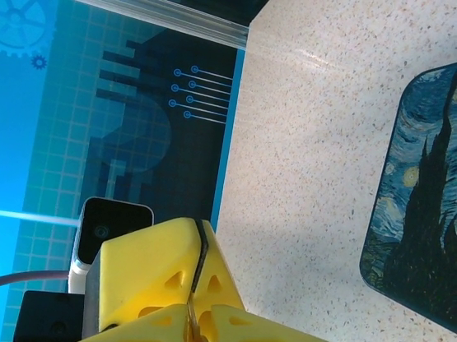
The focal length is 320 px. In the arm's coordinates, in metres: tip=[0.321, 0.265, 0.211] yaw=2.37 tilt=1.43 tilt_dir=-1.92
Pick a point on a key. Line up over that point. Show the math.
Key: pixel (193, 284)
Spot straight below the gripper: (200, 320)
Error right in the picture ~ 0.001 m
Error up in the picture ~ 0.011 m
Picture right, in the arm's axes = (cos(yaw), sin(yaw)) = (cos(2.37), sin(2.37)) = (-0.717, 0.697)
Picture up, in the arm's axes = (-sin(yaw), cos(yaw)) = (-0.697, -0.717)
Move = error right * picture right + error up * picture up = 0.001 * (-0.717, 0.697) + 0.011 * (-0.697, -0.717) = (-0.008, -0.007) m
New position = tip + move = (0.321, 0.265) + (-0.008, -0.007) = (0.313, 0.258) m
Distance to move = sqrt((-0.008)**2 + (-0.007)**2) = 0.011 m
Lined up before the move (within 0.02 m)? 0.011 < 0.02, so yes
